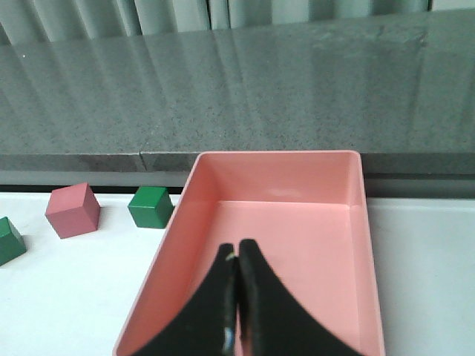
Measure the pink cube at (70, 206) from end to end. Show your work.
True span ≈ 8.2 cm
Edge pixels: (66, 187), (78, 235)
Span in the image = √((78 - 66)² + (235 - 187)²) = 49 px
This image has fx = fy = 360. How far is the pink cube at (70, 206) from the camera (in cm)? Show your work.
Depth = focal length × true span / span in the image = 360 × 8.2 / 49 = 60.2 cm
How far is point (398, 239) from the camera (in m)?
0.516
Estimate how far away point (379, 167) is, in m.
0.539
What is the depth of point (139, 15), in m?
1.122
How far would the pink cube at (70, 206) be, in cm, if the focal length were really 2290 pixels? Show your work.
Depth = focal length × true span / span in the image = 2290 × 8.2 / 49 = 383.2 cm
